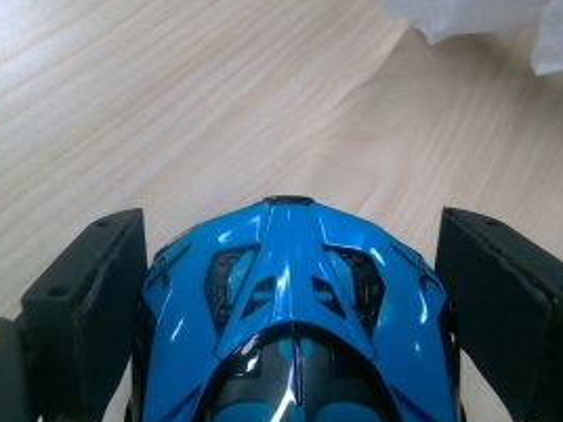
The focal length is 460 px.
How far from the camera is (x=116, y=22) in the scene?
18.1 centimetres

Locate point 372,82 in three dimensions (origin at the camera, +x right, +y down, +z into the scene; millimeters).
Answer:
(36, -51, 186)

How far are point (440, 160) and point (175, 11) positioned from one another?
123mm

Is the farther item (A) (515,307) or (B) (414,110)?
(B) (414,110)

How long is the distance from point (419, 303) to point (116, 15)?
0.546ft

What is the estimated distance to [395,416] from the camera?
0.07 metres

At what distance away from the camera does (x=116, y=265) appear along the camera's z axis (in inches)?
3.04

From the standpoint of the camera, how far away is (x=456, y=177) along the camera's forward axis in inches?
6.68

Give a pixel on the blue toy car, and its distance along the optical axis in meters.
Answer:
(290, 305), 0.078 meters

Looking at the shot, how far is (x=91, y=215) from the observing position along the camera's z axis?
0.461 feet

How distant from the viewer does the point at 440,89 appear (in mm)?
190

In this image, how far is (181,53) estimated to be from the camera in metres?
0.18

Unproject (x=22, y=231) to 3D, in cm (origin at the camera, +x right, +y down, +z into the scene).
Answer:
(-8.0, 0.6, 13.4)

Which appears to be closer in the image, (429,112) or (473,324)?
(473,324)

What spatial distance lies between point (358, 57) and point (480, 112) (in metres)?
0.05

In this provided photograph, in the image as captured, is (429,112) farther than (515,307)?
Yes

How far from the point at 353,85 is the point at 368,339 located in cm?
12.9

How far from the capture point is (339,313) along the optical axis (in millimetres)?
79
